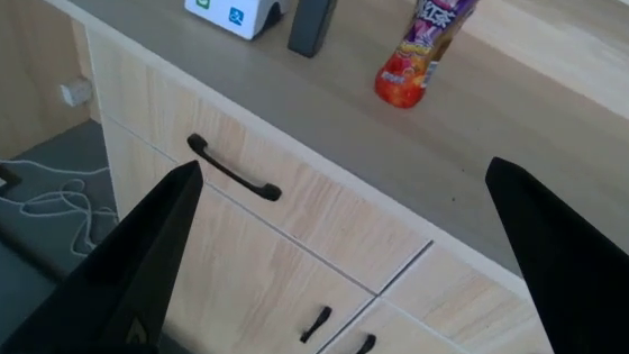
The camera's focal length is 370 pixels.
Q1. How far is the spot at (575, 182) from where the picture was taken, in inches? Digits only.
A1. 18

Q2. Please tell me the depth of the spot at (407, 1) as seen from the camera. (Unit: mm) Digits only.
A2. 685

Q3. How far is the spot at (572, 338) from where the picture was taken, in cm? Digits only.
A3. 8

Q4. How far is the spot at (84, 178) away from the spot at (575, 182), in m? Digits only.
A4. 1.46

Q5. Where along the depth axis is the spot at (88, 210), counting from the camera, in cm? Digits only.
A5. 128

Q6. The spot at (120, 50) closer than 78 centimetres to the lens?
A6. Yes

